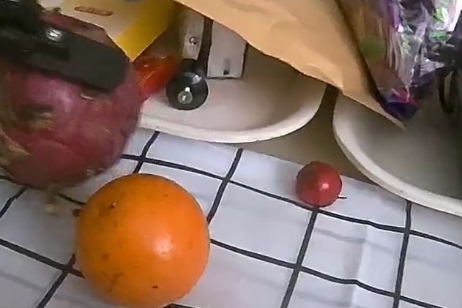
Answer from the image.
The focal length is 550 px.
Q1. The orange at [141, 233] is not as close as the small red fruit at [316, 184] to which side edge of the photo, right or left?
A. right B. left
A1. A

Q2. Which side edge of the image does the small red fruit at [316, 184] fail to be nearer to than the orange at [141, 233], right or left?
A. right B. left
A2. B

Q3. From a fixed spot the same distance from both, which of the small red fruit at [316, 184] or the orange at [141, 233] would need more zoom to fill the frame?
A. the small red fruit B. the orange
A3. A

Q4. If the image were rotated 180 degrees, which side would the white plate at [410, 161] be on, left or right?
A. left B. right
A4. A

